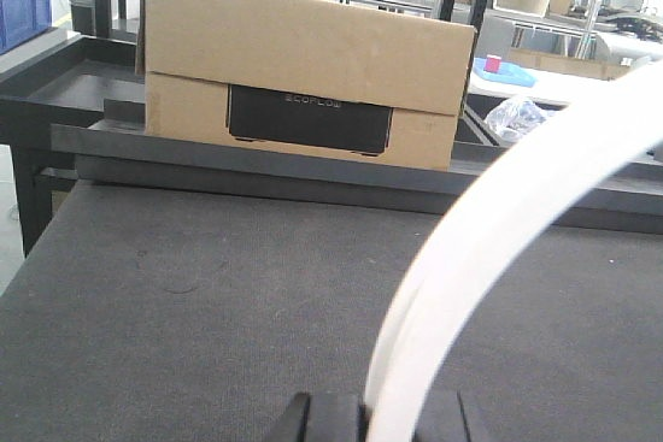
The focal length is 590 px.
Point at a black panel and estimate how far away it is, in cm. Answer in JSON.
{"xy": [309, 113], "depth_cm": 88.4}
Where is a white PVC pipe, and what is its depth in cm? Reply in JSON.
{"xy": [529, 169], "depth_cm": 8.5}
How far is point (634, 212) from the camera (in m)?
1.022
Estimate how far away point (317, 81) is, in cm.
86.3
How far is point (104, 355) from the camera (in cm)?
56.5
